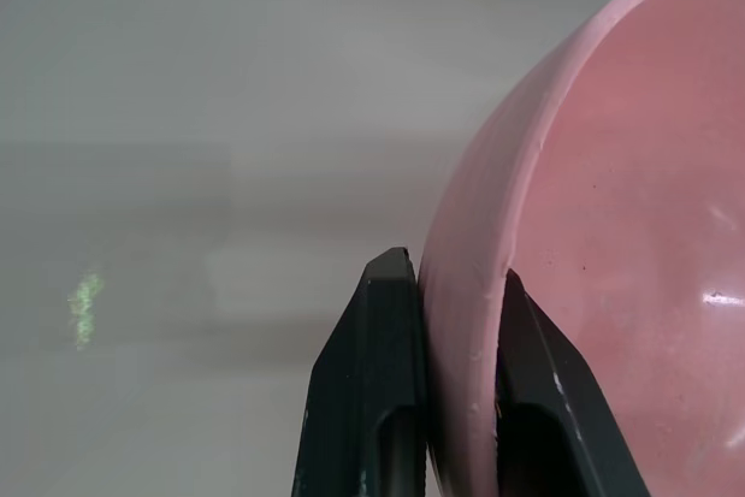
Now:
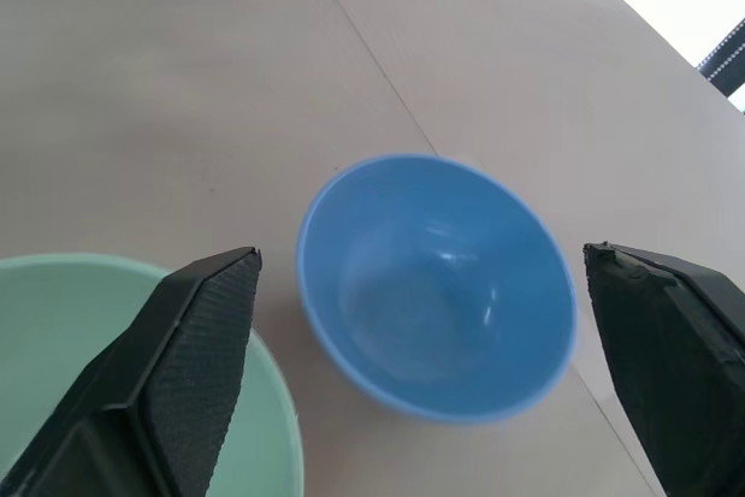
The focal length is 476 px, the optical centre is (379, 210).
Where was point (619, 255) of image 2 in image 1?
on the gripper
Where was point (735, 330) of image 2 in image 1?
on the gripper
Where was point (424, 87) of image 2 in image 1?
out of view
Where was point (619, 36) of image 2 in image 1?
out of view
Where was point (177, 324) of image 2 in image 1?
on the gripper
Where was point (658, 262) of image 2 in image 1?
on the gripper
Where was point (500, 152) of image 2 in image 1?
out of view
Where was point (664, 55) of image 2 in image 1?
out of view
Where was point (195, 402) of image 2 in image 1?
on the gripper
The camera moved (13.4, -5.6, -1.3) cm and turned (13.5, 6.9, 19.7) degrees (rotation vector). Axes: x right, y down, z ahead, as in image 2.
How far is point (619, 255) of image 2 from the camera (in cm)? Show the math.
Same point in image 1: it moves with the camera, so can't triangulate
Depth by eye: about 8.9 cm
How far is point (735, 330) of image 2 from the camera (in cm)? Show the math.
Same point in image 1: it moves with the camera, so can't triangulate
Depth by eye: about 6.3 cm
